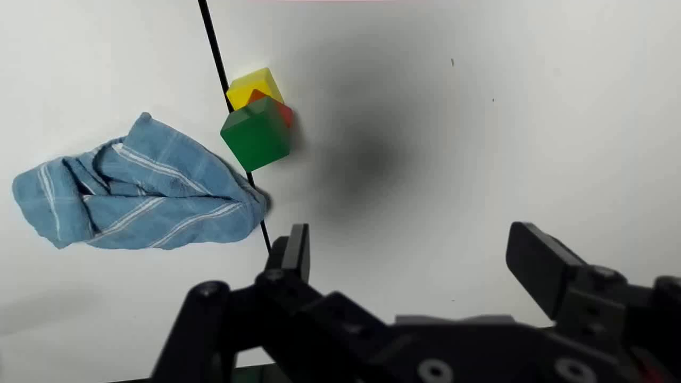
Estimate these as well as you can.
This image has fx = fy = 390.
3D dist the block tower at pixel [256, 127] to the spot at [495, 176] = 0.399 metres
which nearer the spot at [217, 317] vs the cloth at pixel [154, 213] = the spot at [217, 317]
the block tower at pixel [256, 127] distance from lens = 0.366 metres
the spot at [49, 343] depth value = 0.743 metres
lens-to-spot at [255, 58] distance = 0.470 metres
